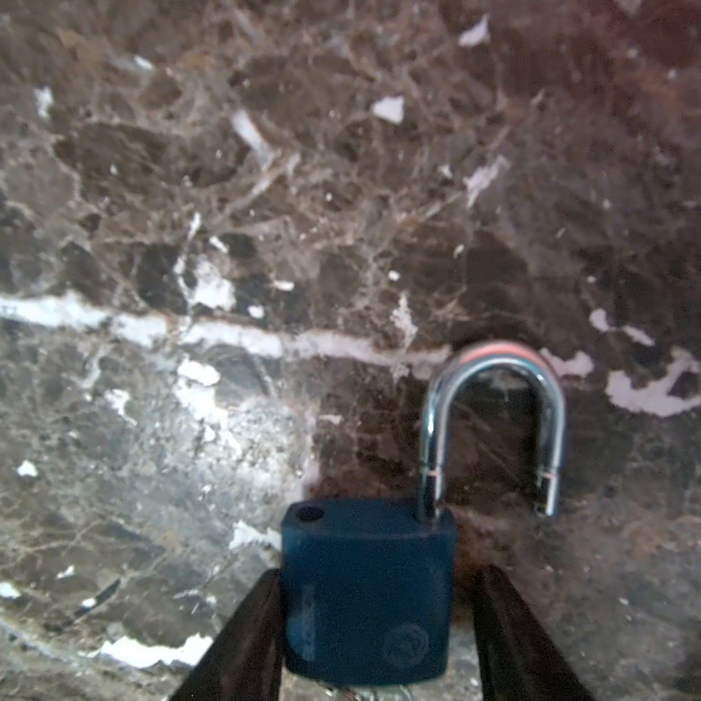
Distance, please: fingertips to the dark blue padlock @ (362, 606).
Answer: 14 millimetres.
